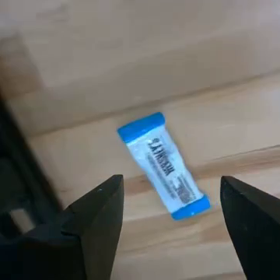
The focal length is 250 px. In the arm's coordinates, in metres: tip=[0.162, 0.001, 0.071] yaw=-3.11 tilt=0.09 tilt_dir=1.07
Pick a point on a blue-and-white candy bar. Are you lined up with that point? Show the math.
Blue-and-white candy bar: at (163, 165)
Spot straight below the gripper: (168, 119)
Offset right in the image ≈ -0.003 m
Offset up in the image ≈ -0.033 m
Image right, in the arm's axes = (cos(yaw), sin(yaw)) = (cos(-3.11), sin(-3.11)) = (-1.000, -0.032)
Image up, in the arm's axes = (-sin(yaw), cos(yaw)) = (0.032, -1.000)
Move = offset right × image right + offset up × image up = -0.003 × (-1.000, -0.032) + (-0.033) × (0.032, -1.000) = (0.002, 0.033) m
New position = tip + move = (0.162, 0.001) + (0.002, 0.033) = (0.164, 0.034) m
Distance to move = √(0.002² + 0.033²) = 0.033 m
Lined up (within 0.02 m)? 0.033 ≥ 0.02, so no
